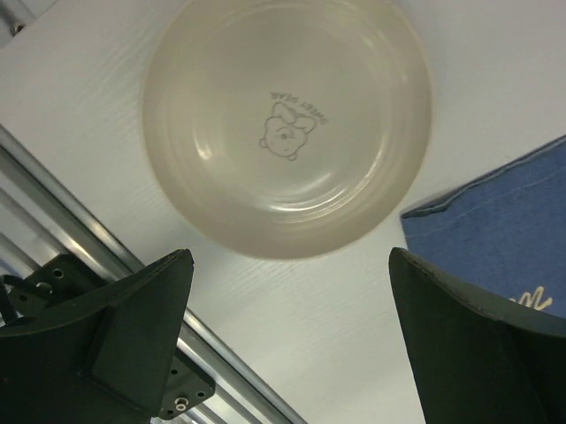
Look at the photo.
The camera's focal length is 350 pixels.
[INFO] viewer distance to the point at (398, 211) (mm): 289
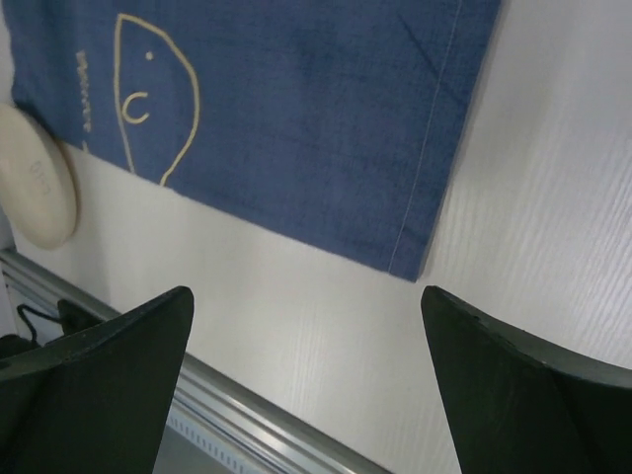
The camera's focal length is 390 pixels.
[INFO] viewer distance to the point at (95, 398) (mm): 82
